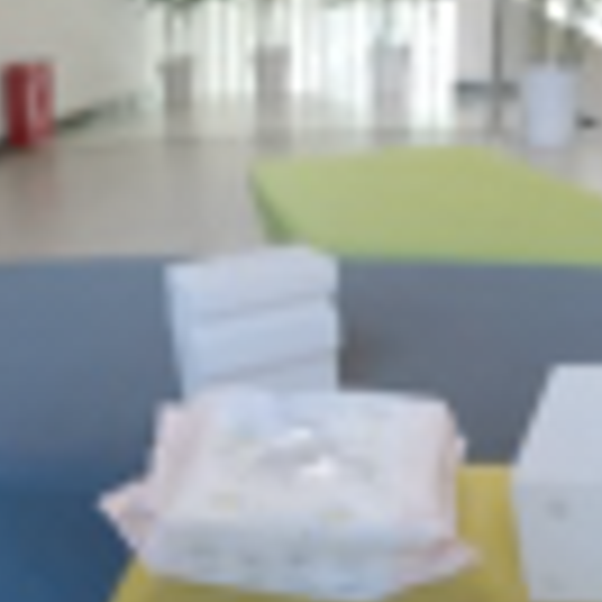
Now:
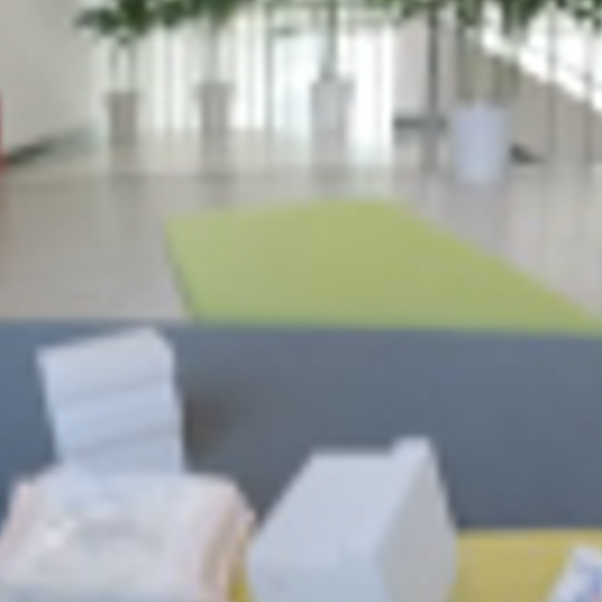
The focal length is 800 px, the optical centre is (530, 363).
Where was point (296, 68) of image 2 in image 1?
[352, 34]
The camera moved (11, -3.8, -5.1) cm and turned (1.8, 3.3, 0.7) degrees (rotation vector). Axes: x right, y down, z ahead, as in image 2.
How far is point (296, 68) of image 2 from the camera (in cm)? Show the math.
Match in image 1: (352, 34)
Lens distortion: too large to triangulate
Depth by eye ≈ 574.3 cm
